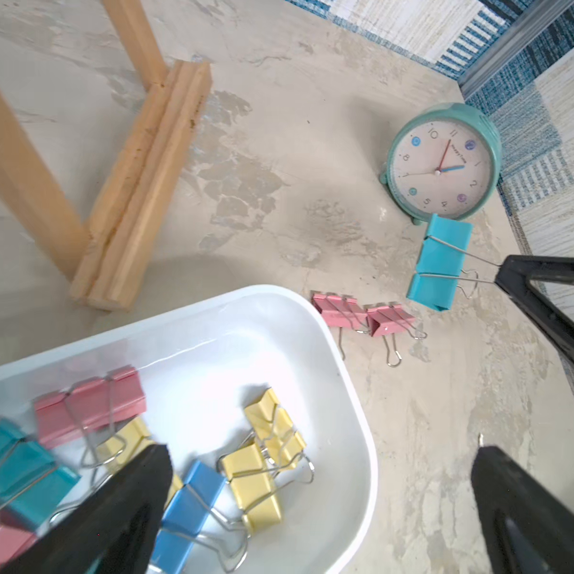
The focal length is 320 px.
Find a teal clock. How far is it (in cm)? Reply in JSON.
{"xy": [441, 174], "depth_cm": 36.6}
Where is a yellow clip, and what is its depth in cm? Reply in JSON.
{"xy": [284, 443], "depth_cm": 23.0}
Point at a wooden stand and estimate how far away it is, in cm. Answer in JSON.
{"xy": [99, 252], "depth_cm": 17.8}
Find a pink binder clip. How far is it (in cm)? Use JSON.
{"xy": [96, 397], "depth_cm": 18.3}
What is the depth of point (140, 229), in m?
0.183
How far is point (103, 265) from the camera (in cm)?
17.5
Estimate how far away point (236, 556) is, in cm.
20.7
